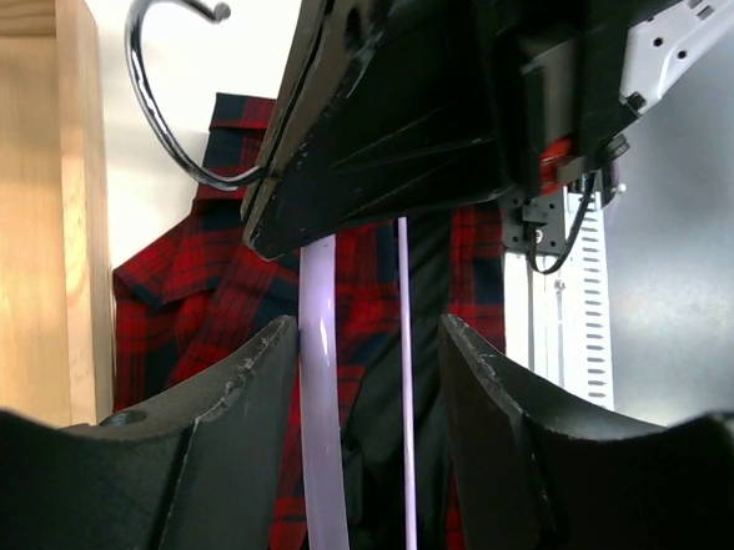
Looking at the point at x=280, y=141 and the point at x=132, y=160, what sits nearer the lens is the point at x=280, y=141.
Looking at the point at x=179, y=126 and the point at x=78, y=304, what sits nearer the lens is the point at x=78, y=304.
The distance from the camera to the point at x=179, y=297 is 36.6cm.
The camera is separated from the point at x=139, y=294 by 38.5cm.
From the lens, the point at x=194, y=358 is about 34.0cm away.
